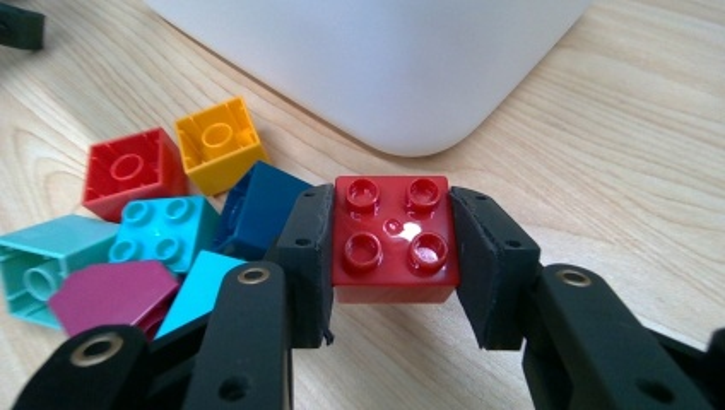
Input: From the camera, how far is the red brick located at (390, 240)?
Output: 4.0 inches.
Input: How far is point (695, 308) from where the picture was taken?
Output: 4.9 inches.
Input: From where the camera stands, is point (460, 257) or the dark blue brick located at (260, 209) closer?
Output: Point (460, 257).
